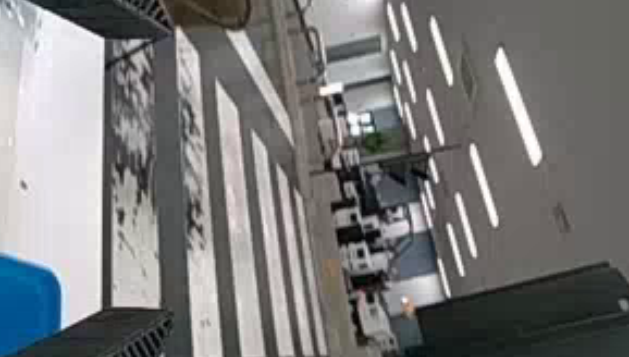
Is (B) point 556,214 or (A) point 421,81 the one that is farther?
(A) point 421,81

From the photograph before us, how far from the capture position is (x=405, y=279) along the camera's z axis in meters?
7.561

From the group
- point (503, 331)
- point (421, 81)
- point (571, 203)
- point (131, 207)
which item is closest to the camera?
point (503, 331)

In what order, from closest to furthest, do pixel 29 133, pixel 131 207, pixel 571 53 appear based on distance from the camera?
pixel 29 133
pixel 131 207
pixel 571 53

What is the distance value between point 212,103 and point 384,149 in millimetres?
4458

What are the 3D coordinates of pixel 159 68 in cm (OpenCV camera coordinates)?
(-93.9, -67.4, 294.3)

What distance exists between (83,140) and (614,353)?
1.607 metres

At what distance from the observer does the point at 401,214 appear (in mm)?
7676

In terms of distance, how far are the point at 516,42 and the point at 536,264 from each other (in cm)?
215.2

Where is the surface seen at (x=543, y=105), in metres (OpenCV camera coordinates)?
(1.949, -0.621, 3.882)

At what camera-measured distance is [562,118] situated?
358.1 centimetres

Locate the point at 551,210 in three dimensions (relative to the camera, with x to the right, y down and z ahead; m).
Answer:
(2.084, 0.278, 4.009)

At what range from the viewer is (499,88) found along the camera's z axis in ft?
15.609

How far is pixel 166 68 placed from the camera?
3.047 m

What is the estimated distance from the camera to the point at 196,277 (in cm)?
278.5

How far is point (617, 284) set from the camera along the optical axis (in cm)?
150.7

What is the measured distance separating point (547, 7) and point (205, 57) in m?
2.743

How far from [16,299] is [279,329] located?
4042mm

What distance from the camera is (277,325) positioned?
425.1 cm

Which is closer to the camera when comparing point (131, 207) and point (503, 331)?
point (503, 331)

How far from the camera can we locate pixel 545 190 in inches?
160.83

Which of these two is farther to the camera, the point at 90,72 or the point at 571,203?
the point at 571,203

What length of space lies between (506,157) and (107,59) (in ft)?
13.129
